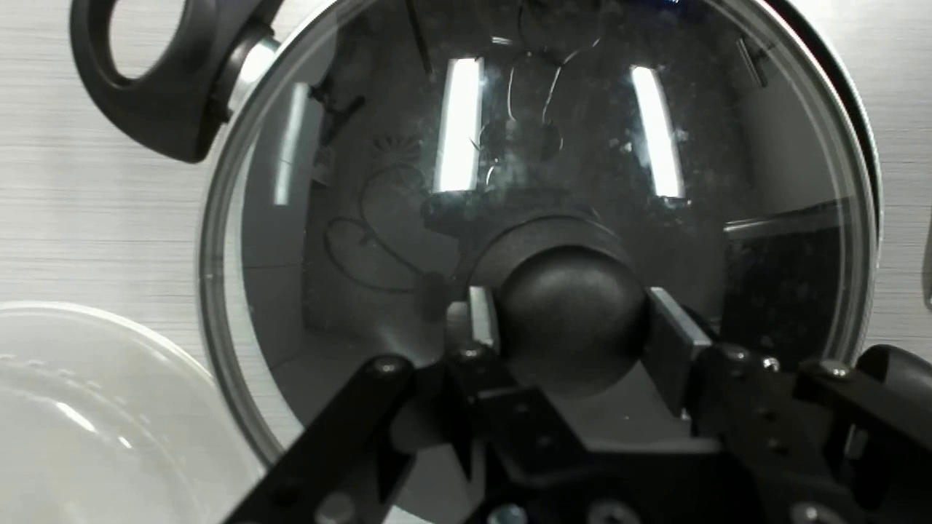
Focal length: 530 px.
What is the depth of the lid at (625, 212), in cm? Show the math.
Actual size ≈ 24.5 cm
Endpoints: (202, 234), (872, 200)
Size in the image = √((872 − 202)² + (234 − 200)²) = 671 px
Depth = focal length × actual size / size in the image = 530 × 24.5 / 671 = 19.4 cm
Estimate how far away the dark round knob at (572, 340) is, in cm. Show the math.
Actual size ≈ 4.3 cm
Endpoints: (569, 247), (574, 395)
Size in the image = √((574 − 569)² + (395 − 247)²) = 148 px
Depth = focal length × actual size / size in the image = 530 × 4.3 / 148 = 15.4 cm
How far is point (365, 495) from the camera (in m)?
0.094
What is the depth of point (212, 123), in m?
0.206
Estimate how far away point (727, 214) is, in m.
0.197
